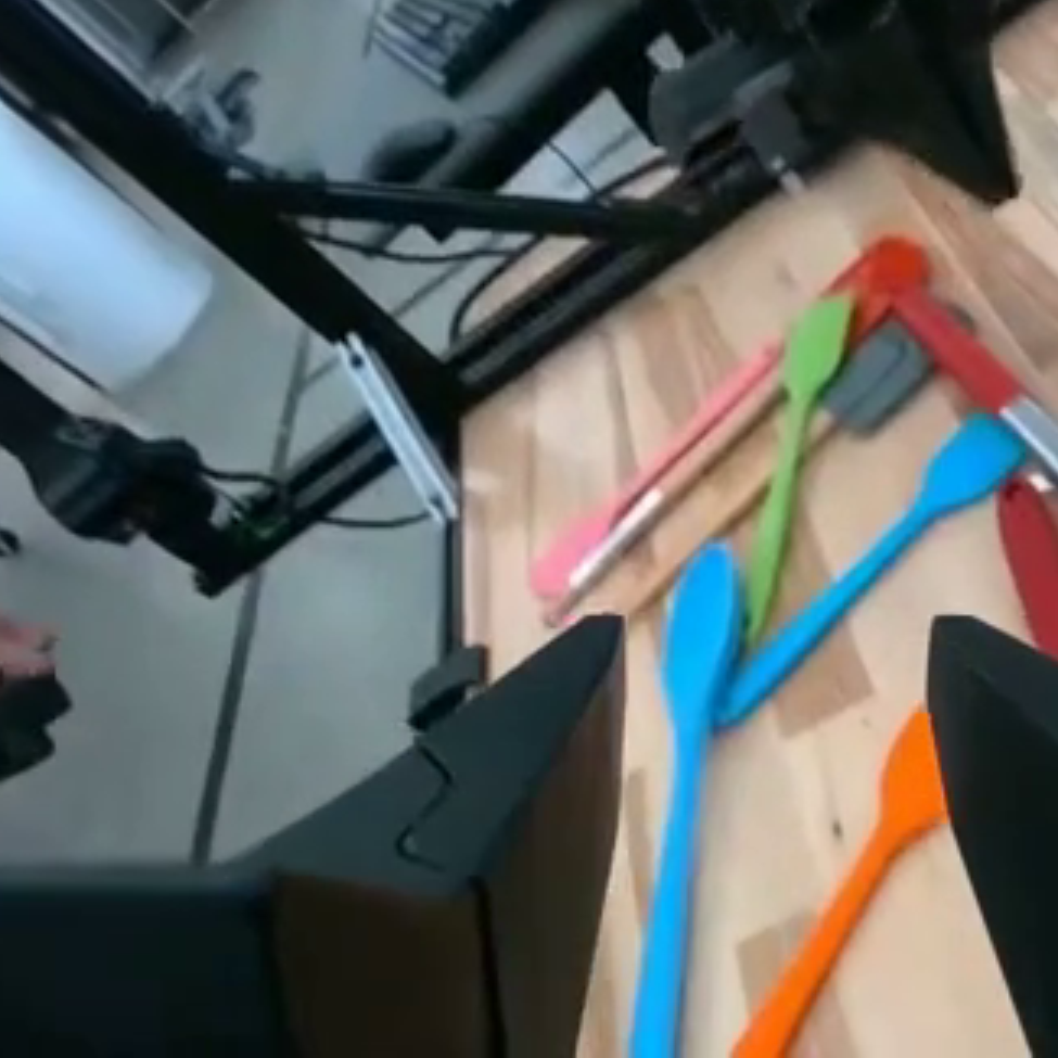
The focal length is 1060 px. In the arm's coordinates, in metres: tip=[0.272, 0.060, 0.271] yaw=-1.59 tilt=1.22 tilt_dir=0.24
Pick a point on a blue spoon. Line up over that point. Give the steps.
Blue spoon: pixel (981, 457)
Spot straight below the gripper: right of the image
Error right in the image ≈ -0.036 m
Error up in the image ≈ 0.282 m
Image right, in the arm's axes = (cos(yaw), sin(yaw)) = (cos(-1.59), sin(-1.59)) = (-0.019, -1.000)
Image up, in the arm's axes = (-sin(yaw), cos(yaw)) = (1.000, -0.019)
Move = error right × image right + error up × image up = -0.036 × (-0.019, -1.000) + 0.282 × (1.000, -0.019) = (0.283, 0.031) m
Target = tip + move = (0.272, 0.060) + (0.283, 0.031) = (0.555, 0.091) m
Length of the move = √(0.283² + 0.031²) = 0.285 m
Lined up before the move (within 0.02 m)? 0.285 ≥ 0.02, so no
